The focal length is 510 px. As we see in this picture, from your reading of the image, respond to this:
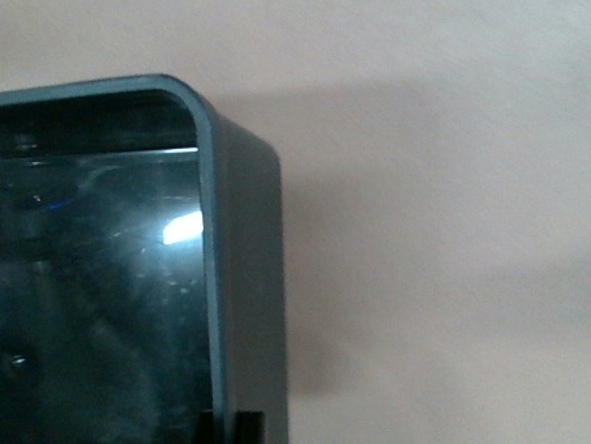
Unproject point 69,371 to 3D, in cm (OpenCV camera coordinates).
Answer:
(-10.3, 6.8, 21.9)

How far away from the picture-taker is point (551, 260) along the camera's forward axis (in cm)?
23.6

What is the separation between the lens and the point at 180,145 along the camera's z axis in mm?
205

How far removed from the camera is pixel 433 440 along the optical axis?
26.4 cm

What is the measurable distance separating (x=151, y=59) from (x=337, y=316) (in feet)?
0.508

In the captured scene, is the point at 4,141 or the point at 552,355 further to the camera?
the point at 552,355

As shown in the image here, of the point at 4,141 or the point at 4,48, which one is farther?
the point at 4,48

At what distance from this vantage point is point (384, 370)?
0.852 feet

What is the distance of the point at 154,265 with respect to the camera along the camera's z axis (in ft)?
0.711

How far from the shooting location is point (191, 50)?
0.786ft

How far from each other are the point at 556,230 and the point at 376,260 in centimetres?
8.1

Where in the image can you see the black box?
(29,332)

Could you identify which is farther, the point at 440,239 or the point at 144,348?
the point at 440,239

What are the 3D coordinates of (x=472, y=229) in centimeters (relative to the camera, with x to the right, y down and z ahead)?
(8.2, 0.4, 23.8)

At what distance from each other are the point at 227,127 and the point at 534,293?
17.7 cm

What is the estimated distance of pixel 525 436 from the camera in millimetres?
255

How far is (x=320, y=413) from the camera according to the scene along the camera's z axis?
27.0 cm

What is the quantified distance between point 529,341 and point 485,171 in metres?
0.085
